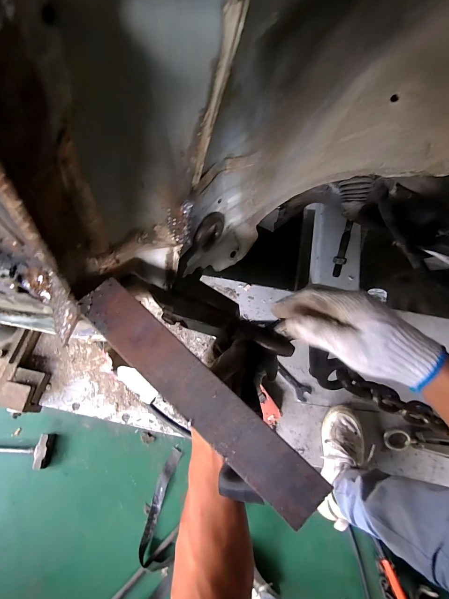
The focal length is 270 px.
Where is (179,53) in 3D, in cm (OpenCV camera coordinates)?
(-2.3, -12.3, 14.4)

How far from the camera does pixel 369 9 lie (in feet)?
0.81

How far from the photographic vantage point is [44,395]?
75.3cm

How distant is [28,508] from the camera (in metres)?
1.14

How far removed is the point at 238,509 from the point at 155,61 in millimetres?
431

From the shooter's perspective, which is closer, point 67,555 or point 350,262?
point 350,262

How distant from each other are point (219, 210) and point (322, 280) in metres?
0.59

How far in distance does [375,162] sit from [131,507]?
1.43 m

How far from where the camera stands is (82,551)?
1.06 m

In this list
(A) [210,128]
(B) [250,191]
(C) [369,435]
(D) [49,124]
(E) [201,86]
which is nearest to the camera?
(D) [49,124]

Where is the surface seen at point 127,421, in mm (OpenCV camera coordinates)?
(-273, 346, 738)

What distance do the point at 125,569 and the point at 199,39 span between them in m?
1.51

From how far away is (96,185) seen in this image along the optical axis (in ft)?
0.58

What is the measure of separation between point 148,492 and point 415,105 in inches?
55.68

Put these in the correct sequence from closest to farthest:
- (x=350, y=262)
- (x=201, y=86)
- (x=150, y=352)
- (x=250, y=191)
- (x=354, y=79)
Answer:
(x=201, y=86), (x=150, y=352), (x=354, y=79), (x=250, y=191), (x=350, y=262)

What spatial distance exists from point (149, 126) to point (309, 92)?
23.3cm

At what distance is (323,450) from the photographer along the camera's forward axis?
69.7 centimetres

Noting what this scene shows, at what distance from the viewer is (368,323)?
0.25 metres

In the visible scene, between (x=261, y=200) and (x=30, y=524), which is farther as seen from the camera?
(x=30, y=524)

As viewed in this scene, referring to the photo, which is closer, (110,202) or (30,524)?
(110,202)

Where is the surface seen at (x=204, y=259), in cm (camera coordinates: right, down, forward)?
(-3.7, -7.0, 49.0)

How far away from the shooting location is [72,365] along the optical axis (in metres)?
0.79

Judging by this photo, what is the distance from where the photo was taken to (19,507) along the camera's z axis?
1130 mm
